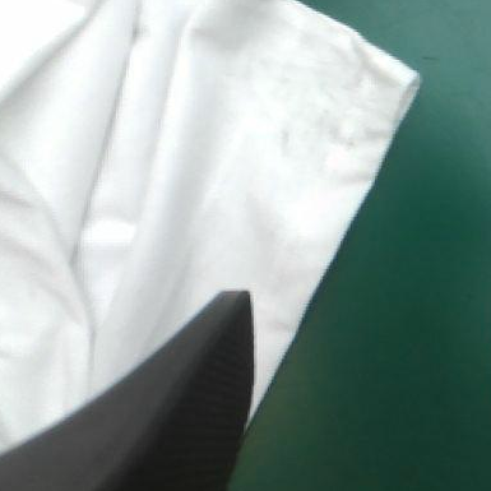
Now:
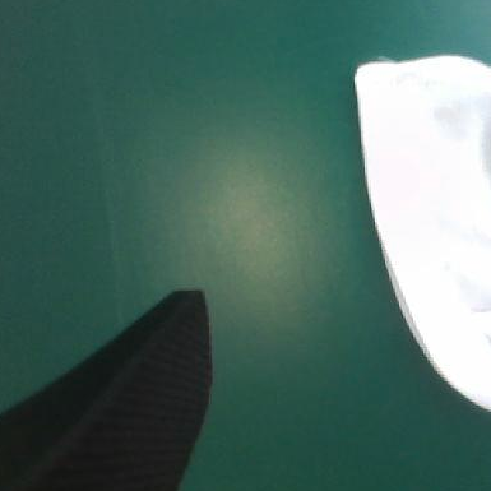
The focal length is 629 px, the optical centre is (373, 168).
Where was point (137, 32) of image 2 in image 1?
out of view
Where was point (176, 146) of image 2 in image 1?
out of view
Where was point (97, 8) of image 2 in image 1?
out of view
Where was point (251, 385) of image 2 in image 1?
out of view
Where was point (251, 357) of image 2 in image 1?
out of view
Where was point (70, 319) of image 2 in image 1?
out of view
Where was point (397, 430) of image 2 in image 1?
out of view
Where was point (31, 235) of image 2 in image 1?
out of view
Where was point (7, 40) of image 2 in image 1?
out of view
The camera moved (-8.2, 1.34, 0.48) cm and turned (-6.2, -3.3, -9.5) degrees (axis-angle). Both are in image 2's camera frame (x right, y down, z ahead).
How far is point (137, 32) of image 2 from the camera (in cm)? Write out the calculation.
In image 1: out of view, so can't triangulate
Depth by eye ≈ 26.5 cm
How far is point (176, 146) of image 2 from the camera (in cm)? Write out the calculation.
In image 1: out of view, so can't triangulate
Depth by eye ≈ 26.9 cm
